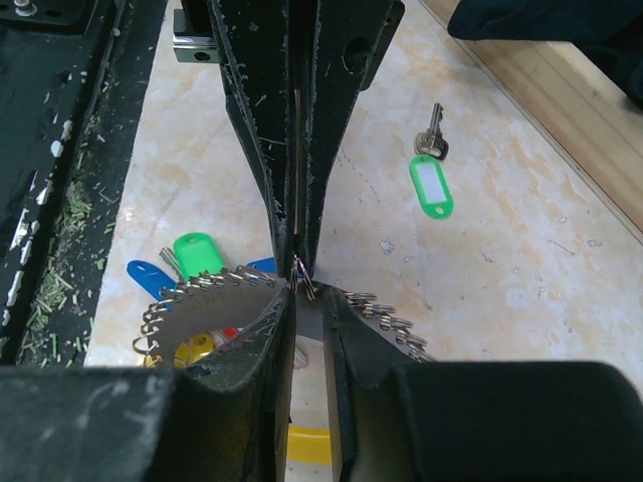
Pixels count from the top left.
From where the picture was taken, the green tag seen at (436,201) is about 262 mm away.
